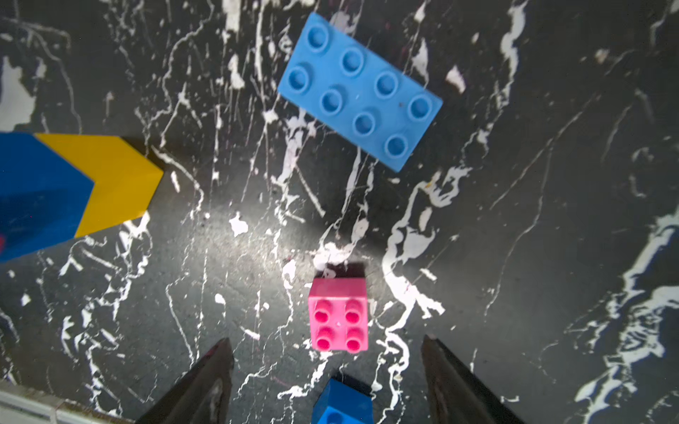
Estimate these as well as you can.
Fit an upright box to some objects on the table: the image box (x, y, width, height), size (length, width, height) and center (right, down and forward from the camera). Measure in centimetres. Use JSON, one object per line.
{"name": "pink toy brick", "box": [308, 278, 60, 76], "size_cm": [3.2, 3.1, 2.4], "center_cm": [0.0, 5.3, 13.4]}

